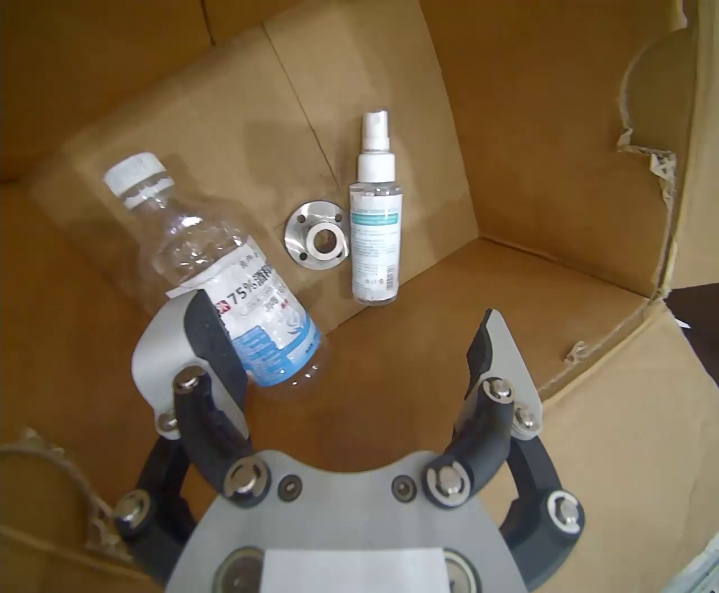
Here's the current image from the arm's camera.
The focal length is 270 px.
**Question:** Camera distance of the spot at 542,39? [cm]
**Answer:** around 12.4 centimeters

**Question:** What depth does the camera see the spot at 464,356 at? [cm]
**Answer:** around 17.9 centimeters

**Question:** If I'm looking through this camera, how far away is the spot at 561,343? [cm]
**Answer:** around 15.6 centimeters

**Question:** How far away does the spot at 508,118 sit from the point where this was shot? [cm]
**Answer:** around 17.1 centimeters

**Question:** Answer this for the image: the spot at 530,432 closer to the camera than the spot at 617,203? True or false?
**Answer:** true

